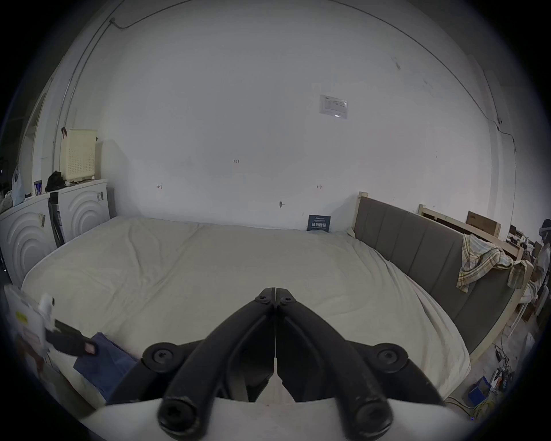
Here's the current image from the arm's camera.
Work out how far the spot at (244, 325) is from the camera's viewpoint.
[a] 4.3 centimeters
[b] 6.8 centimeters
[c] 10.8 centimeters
b
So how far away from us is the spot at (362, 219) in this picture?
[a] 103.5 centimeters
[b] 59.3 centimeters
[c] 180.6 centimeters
a
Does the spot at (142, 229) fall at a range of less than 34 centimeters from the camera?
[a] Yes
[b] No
b
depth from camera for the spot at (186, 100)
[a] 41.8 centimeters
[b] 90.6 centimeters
b
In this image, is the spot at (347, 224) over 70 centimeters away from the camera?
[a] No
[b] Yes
b
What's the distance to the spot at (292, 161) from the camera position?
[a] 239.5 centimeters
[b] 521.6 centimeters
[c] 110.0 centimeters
c
